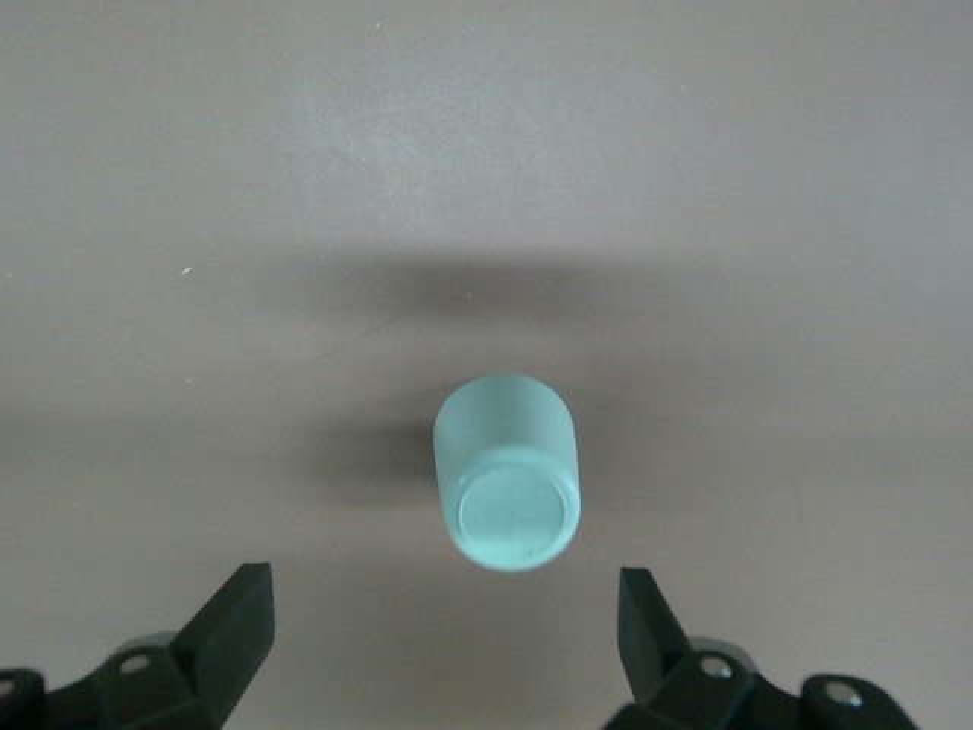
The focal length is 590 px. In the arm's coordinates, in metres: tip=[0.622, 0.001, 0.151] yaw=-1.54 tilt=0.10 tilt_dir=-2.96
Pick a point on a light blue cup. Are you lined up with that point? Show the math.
Light blue cup: at (505, 444)
Going straight down, the gripper lands at: (458, 473)
Error right in the image ≈ 0.019 m
Error up in the image ≈ 0.009 m
Image right, in the arm's axes = (cos(yaw), sin(yaw)) = (cos(-1.54), sin(-1.54)) = (0.031, -1.000)
Image up, in the arm's axes = (-sin(yaw), cos(yaw)) = (1.000, 0.031)
Move = error right · image right + error up · image up = 0.019 · (0.031, -1.000) + 0.009 · (1.000, 0.031) = (0.010, -0.019) m
Goal = tip + move = (0.622, 0.001) + (0.010, -0.019) = (0.632, -0.018) m
Distance to move = √(0.010² + (-0.019)²) = 0.021 m
Lined up (within 0.02 m)? 0.021 ≥ 0.02, so no
